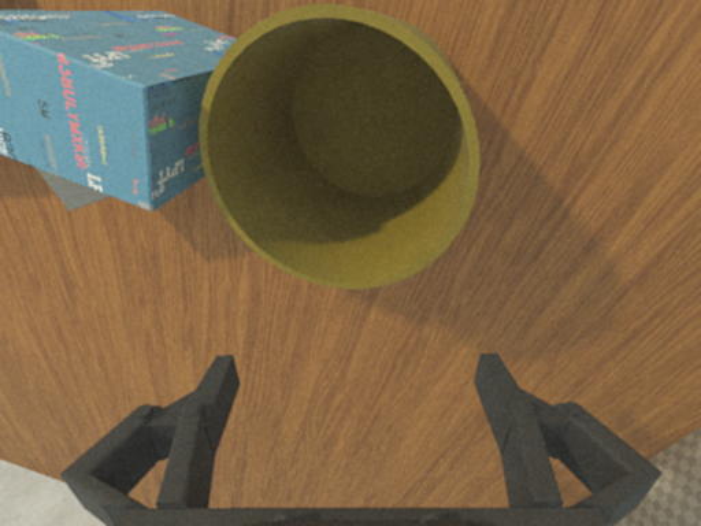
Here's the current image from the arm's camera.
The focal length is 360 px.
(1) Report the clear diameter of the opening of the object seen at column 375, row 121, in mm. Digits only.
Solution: 89
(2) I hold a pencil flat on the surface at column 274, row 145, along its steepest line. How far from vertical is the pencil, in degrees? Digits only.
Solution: 2
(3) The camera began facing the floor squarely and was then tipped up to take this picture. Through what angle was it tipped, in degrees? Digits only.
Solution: 37
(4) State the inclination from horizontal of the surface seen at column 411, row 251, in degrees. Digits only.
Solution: 88
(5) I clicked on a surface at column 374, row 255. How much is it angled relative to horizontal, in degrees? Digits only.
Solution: 88
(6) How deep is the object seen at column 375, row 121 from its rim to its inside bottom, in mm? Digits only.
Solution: 79
